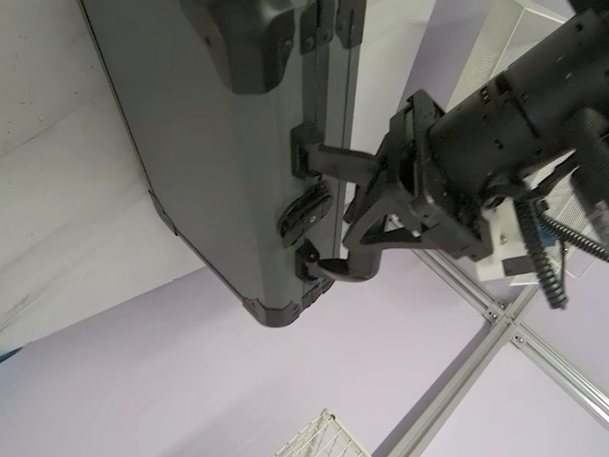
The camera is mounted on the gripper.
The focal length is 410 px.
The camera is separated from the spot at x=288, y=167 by 287 mm.
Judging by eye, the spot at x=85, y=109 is 423 mm from the camera.
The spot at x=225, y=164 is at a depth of 301 mm.
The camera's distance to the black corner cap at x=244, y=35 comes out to 204 mm.
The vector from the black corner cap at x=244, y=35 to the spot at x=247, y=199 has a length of 122 mm.
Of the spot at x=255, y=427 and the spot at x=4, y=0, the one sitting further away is the spot at x=255, y=427.
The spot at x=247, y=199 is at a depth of 305 mm.
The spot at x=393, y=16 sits 618 mm from the camera.
